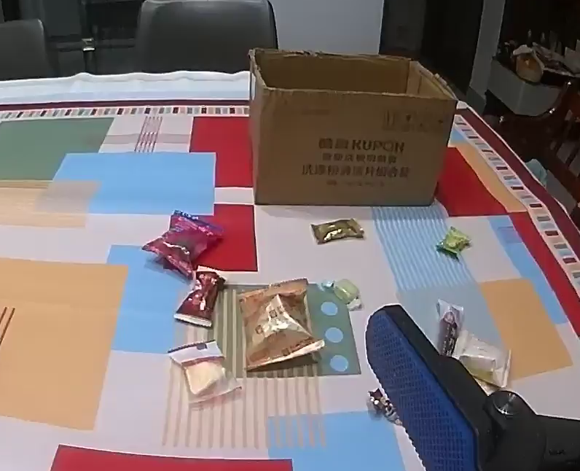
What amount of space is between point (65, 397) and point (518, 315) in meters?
0.45

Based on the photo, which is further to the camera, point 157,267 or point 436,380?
point 157,267

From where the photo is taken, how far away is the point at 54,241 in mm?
456

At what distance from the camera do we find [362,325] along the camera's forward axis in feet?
1.39

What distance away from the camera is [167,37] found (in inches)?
42.25

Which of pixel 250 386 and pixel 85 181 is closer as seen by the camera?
pixel 250 386

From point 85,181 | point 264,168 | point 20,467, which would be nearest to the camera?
point 20,467

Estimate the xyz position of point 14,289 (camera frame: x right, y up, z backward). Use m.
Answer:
(-0.277, -0.063, -0.395)

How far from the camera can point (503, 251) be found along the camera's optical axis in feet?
1.71

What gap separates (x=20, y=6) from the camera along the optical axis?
1.43 metres

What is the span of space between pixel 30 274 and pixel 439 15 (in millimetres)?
3720

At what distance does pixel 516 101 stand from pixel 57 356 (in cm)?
262.9

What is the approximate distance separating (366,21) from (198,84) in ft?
3.36

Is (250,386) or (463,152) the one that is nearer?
(250,386)

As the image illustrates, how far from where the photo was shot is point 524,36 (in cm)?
240.1

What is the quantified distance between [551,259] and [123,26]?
67.24 inches

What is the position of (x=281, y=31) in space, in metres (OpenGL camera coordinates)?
(-0.007, 0.757, -1.566)

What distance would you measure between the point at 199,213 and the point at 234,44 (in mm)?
753

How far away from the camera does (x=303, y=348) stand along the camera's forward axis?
1.216 ft

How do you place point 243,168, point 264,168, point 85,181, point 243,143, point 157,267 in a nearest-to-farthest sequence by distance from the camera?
point 157,267 < point 264,168 < point 85,181 < point 243,168 < point 243,143

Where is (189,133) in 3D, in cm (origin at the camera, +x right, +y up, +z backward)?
(-15.6, 16.1, -68.1)

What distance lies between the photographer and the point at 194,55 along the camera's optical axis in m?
1.10

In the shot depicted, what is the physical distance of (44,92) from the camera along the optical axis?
2.551ft
